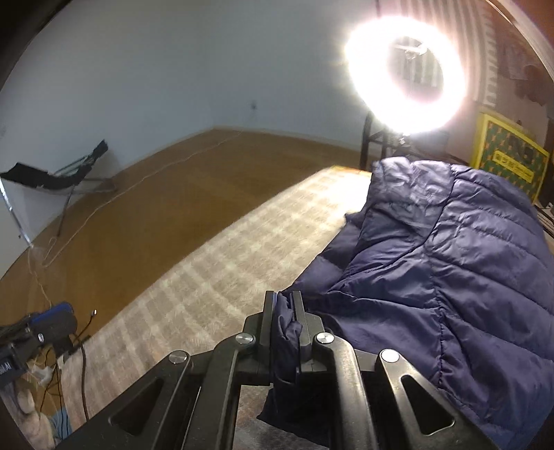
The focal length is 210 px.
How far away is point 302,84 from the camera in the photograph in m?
1.302

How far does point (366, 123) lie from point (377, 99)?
467 mm

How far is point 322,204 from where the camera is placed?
310mm

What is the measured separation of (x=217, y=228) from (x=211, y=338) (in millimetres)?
743

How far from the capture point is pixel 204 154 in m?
1.596

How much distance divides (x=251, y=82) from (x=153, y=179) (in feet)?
4.057

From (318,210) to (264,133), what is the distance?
1.836 metres

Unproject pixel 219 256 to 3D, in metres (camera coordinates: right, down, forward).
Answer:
(-0.069, 0.020, 0.245)

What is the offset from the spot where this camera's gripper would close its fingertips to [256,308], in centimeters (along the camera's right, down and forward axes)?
(-2.0, 2.5, 5.3)

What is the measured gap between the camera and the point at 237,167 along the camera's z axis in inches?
51.75

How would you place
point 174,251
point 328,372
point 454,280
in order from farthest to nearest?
point 174,251, point 454,280, point 328,372

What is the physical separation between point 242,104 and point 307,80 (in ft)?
2.657

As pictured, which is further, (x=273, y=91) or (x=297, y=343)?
(x=273, y=91)

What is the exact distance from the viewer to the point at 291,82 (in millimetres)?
1348

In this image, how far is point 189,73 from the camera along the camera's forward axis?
1.615 metres

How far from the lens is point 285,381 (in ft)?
0.243

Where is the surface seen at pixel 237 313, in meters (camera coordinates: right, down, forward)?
(-0.036, 0.066, 0.180)

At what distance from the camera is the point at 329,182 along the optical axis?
0.367m

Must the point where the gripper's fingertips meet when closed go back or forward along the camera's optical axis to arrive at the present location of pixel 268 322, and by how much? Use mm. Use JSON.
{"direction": "back", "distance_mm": 38}

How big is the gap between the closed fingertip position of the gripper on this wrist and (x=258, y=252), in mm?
118

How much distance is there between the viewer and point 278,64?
1.304 metres

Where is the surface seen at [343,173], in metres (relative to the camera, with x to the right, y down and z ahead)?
(0.130, -0.132, 0.398)

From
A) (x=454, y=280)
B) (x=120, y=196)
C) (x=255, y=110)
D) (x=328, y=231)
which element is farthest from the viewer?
(x=255, y=110)

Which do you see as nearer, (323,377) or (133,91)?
(323,377)

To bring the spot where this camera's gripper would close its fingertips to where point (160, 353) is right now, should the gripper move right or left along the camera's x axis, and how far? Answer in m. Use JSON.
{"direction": "left", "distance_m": 0.104}

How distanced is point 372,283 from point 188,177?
1.410 metres
